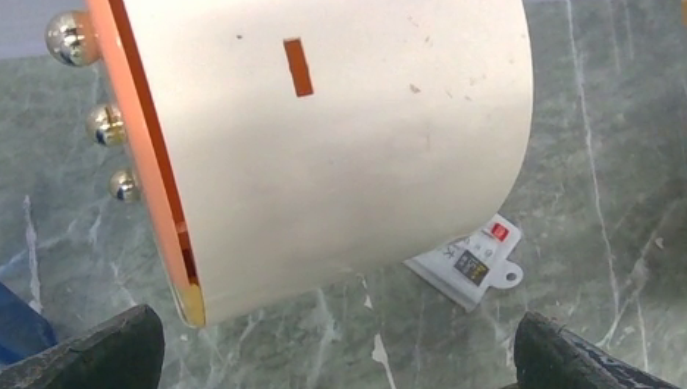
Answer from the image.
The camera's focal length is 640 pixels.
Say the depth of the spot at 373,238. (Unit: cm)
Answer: It's roughly 30.0 cm from the lens.
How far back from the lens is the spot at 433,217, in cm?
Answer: I'd estimate 30.9 cm.
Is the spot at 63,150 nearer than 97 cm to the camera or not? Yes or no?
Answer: Yes
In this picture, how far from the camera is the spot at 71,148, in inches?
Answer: It's 18.9 in away.
